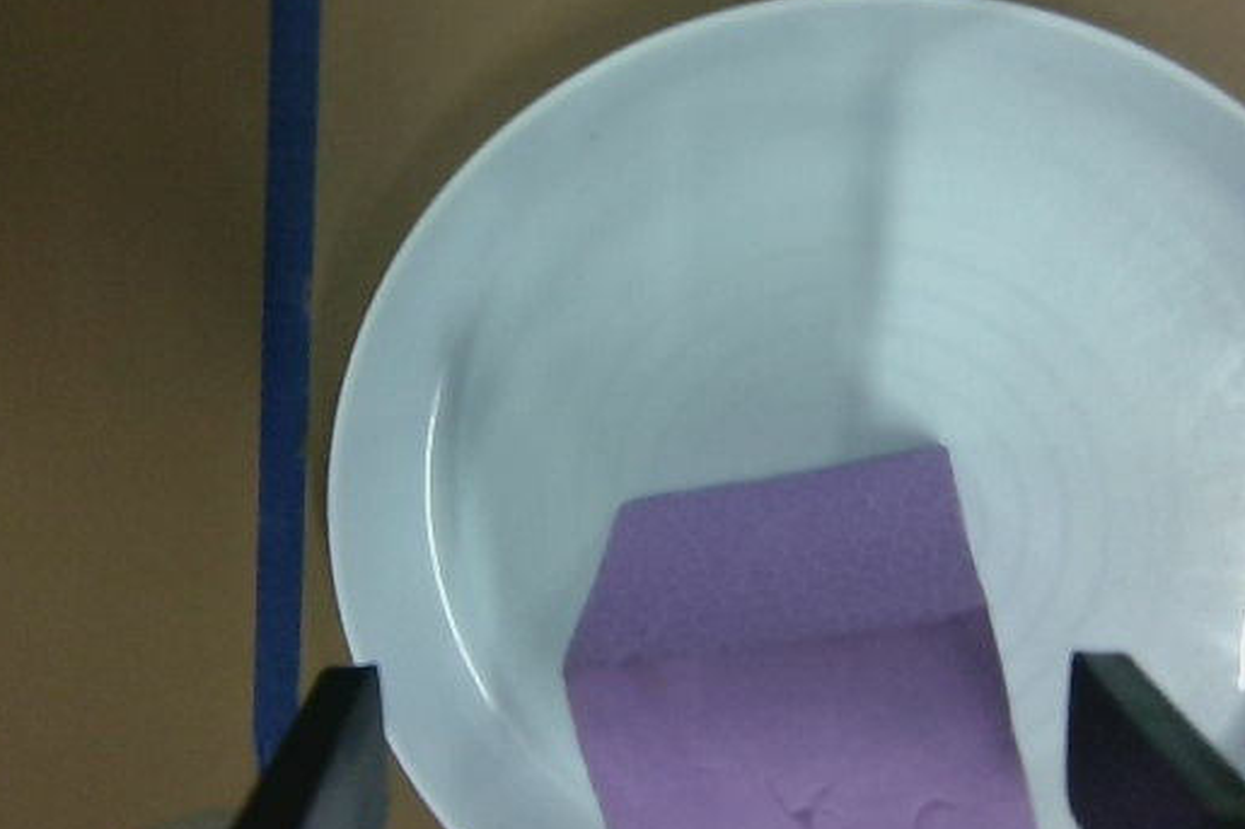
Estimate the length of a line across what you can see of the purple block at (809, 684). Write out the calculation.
True size ≈ 5.9 cm
Endpoints: (576, 727), (997, 650)
Size in pixels = √((997 − 576)² + (727 − 650)²) = 428 px
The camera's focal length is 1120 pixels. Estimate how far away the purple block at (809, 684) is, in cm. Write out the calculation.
Distance from the camera = focal length × true size / size in pixels = 1120 × 5.9 / 428 = 15.4 cm
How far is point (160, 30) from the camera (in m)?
0.211
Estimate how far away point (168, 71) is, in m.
0.212
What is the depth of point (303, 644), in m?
0.230
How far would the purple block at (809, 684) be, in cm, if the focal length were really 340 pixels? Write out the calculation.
Distance from the camera = focal length × true size / size in pixels = 340 × 5.9 / 428 = 4.7 cm
